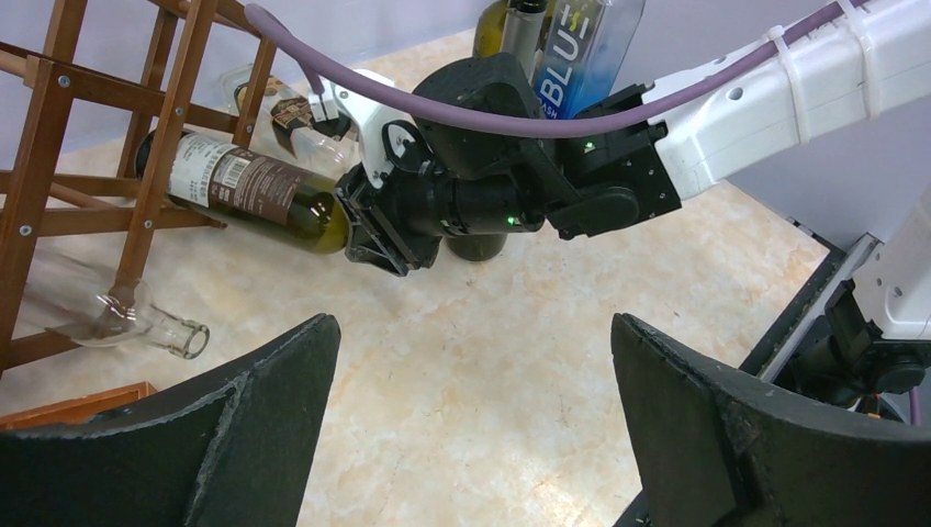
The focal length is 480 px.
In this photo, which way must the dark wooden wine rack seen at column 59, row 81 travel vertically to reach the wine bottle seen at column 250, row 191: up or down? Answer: Down.
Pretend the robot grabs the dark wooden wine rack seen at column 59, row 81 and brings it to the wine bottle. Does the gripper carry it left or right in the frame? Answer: Right.
